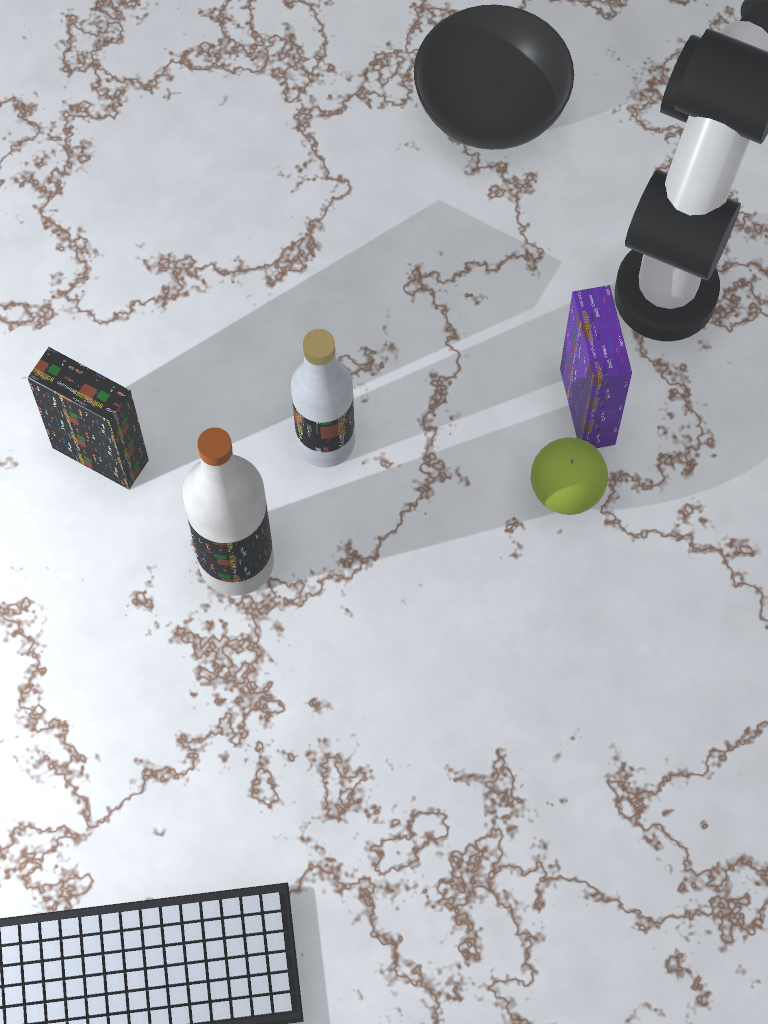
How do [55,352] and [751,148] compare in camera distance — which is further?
[751,148]

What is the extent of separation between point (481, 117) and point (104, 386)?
569mm

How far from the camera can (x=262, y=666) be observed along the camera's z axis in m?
2.257

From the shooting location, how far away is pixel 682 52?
7.297 feet

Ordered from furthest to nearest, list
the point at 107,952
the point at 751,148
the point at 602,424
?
the point at 751,148 → the point at 602,424 → the point at 107,952

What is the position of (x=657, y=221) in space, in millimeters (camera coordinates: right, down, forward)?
(266, -282, 2220)

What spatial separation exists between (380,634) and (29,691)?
350mm

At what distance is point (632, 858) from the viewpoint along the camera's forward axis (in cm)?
218.6

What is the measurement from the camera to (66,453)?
2.332 m

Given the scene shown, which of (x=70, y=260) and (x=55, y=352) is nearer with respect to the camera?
(x=55, y=352)

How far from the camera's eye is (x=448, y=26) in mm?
2458

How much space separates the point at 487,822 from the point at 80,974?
410 mm

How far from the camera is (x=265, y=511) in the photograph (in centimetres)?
215.4

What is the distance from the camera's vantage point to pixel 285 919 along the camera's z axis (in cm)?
215.2

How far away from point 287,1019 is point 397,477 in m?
0.557

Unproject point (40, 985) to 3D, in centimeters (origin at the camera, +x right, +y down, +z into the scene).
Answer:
(-32.0, 44.1, 212.8)

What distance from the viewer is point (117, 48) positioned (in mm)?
2515
